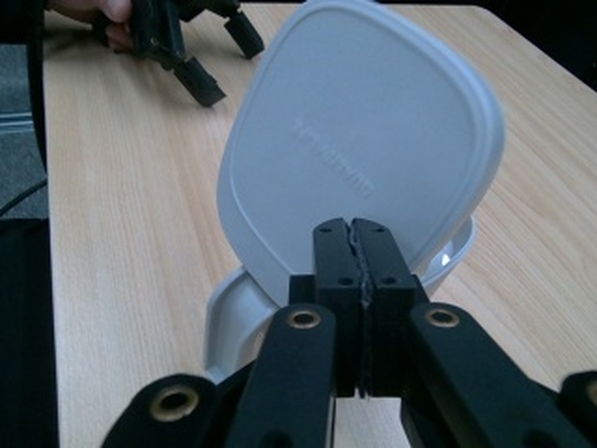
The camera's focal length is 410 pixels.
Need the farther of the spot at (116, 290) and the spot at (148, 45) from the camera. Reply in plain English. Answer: The spot at (148, 45) sits farther back.
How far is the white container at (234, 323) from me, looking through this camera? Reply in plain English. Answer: Close to 0.147 meters.
